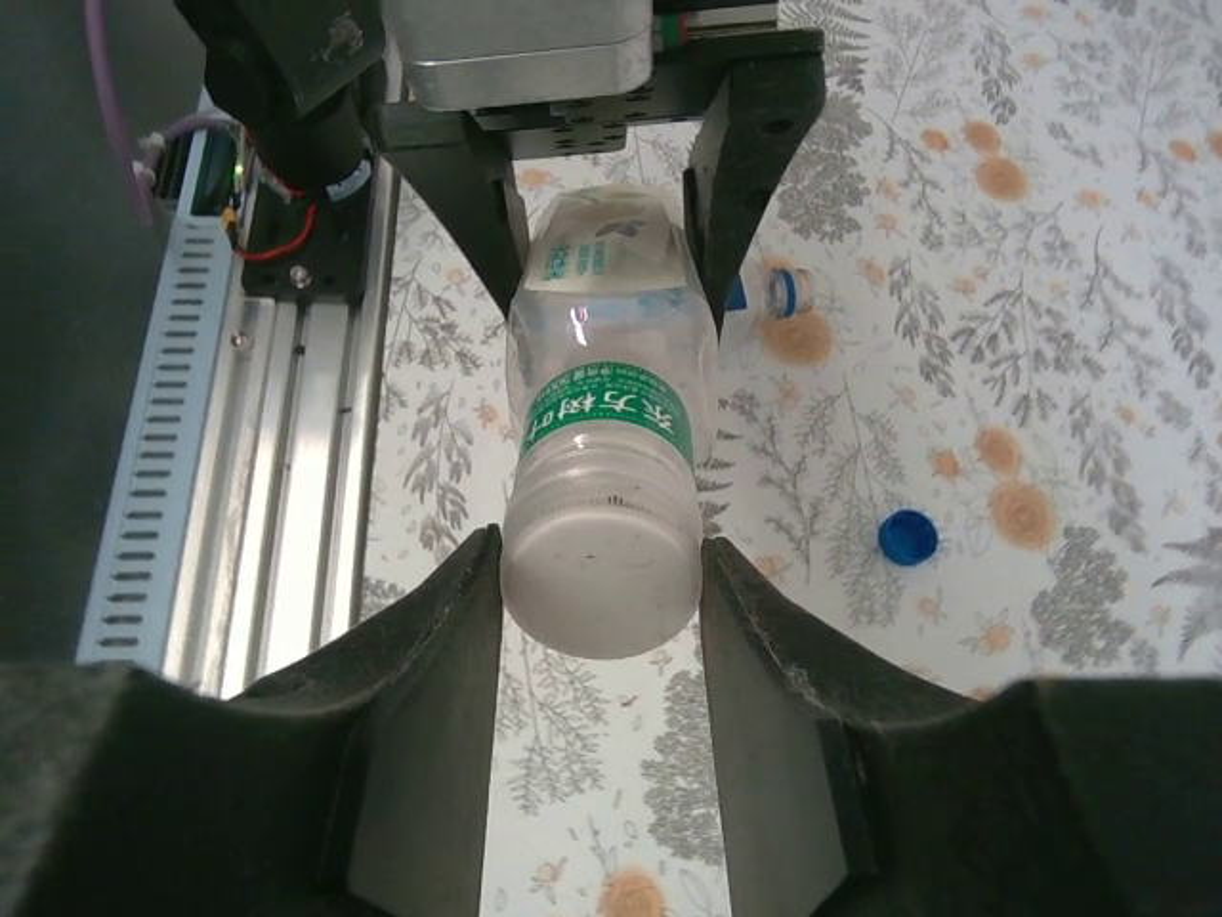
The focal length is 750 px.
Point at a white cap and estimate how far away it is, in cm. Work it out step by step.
Location: (600, 558)
Edge pixels: (600, 449), (600, 658)
Size in pixels = 658 - 449 = 209 px
Actual size: about 4.1 cm
Depth = focal length * actual size / size in pixels = 750 * 4.1 / 209 = 14.7 cm
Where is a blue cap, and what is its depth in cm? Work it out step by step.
Location: (905, 533)
Edge pixels: (879, 537), (936, 537)
Size in pixels = 936 - 879 = 57 px
Actual size: about 3.3 cm
Depth = focal length * actual size / size in pixels = 750 * 3.3 / 57 = 43.4 cm
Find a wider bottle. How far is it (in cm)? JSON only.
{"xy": [613, 339], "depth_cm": 18.6}
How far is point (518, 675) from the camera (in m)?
0.096
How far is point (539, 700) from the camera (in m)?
0.379
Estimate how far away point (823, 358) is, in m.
0.473
